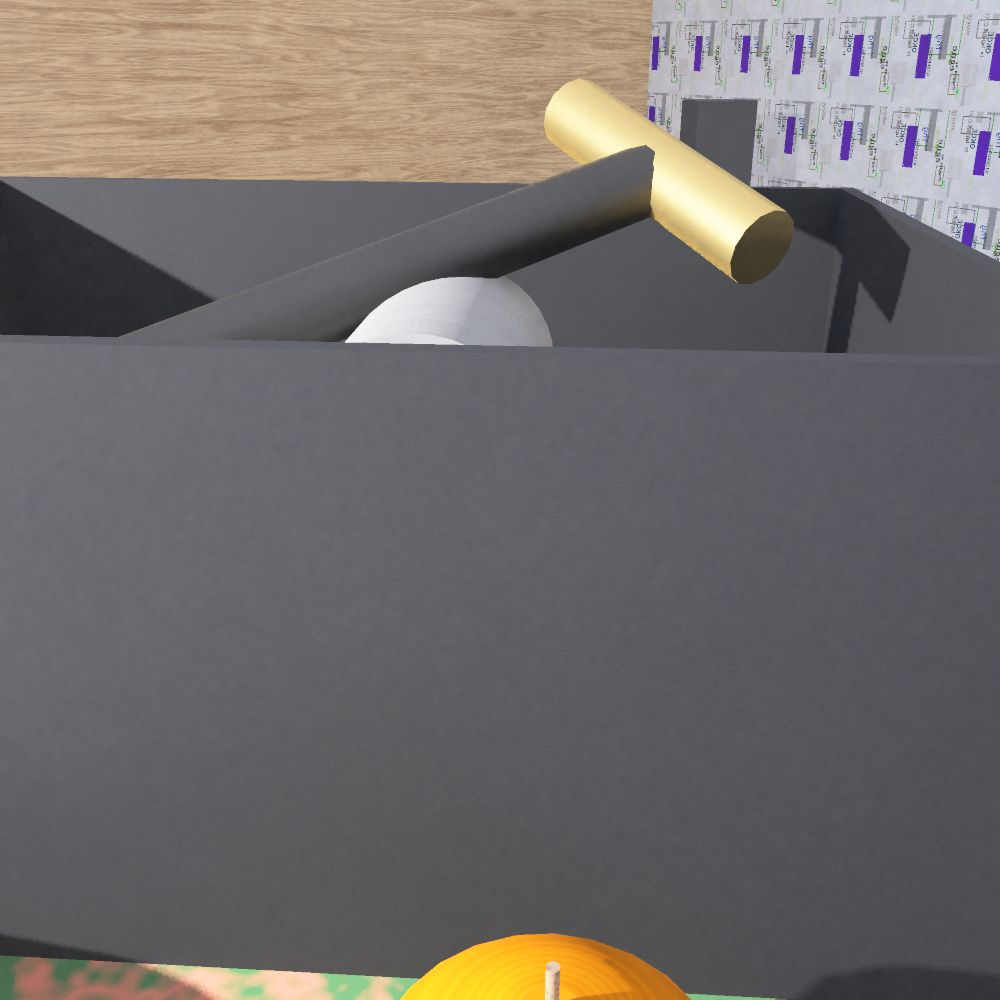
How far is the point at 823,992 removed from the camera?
281 millimetres

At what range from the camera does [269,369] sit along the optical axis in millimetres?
226

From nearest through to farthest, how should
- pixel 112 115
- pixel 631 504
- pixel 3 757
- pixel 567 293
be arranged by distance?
1. pixel 631 504
2. pixel 3 757
3. pixel 567 293
4. pixel 112 115

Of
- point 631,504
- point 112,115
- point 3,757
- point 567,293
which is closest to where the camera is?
point 631,504

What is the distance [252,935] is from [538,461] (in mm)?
153

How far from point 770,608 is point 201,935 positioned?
172 millimetres

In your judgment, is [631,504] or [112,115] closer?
[631,504]

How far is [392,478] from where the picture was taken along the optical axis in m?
0.233

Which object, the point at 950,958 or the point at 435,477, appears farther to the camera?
the point at 950,958

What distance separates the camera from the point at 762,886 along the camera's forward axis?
10.59 inches

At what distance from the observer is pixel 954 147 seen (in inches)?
129.42

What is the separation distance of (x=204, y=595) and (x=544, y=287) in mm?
302

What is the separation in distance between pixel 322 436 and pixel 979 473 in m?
0.137

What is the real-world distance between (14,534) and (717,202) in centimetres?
23.6

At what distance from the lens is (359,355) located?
0.733 ft

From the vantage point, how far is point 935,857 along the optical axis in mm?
262

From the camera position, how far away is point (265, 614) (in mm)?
248

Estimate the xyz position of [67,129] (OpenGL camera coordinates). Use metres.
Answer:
(-1.353, 1.159, -3.407)

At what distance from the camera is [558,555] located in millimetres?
238

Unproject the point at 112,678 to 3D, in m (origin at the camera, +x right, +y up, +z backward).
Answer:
(-0.092, -0.042, -0.258)

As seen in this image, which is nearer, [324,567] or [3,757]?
[324,567]

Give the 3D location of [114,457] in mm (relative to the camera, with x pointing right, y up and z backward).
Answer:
(-83, 9, -236)

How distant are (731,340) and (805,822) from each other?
297 mm
